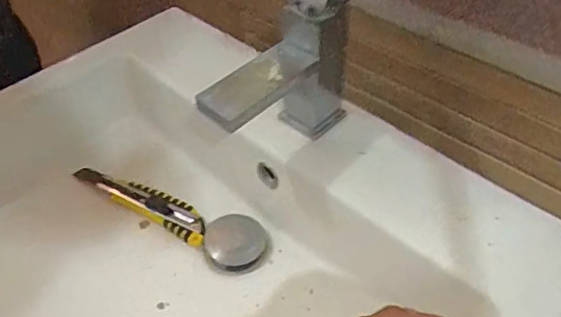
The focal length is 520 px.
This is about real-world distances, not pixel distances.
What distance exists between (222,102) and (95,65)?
0.940 ft

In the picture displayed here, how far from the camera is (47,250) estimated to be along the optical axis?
1.828 ft

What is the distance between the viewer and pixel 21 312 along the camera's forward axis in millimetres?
492

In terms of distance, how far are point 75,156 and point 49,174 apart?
0.127 ft

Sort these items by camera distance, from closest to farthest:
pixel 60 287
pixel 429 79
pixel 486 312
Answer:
pixel 486 312, pixel 60 287, pixel 429 79

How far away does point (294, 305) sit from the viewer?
0.52 meters

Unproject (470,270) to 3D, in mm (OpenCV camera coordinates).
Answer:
(153, 90, 423)

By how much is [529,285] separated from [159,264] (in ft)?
1.14

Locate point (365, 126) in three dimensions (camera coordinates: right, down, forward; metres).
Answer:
(0.087, -0.033, 0.536)

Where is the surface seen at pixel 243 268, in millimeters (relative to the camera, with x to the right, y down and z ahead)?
(-39, 115, 548)

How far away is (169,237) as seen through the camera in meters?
0.57

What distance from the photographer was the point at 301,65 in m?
0.45

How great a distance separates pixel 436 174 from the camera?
1.600 ft

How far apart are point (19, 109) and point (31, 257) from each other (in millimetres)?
172

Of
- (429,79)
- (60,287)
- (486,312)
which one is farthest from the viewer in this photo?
(429,79)

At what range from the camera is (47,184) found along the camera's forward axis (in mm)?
610

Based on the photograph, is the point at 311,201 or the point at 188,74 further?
the point at 188,74

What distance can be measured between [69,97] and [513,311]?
0.53 m

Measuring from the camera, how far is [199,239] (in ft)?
1.83

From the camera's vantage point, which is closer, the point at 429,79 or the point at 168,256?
the point at 168,256

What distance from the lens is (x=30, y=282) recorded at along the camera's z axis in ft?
1.71

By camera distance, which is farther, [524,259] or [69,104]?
[69,104]

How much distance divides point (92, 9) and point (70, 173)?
0.19 meters
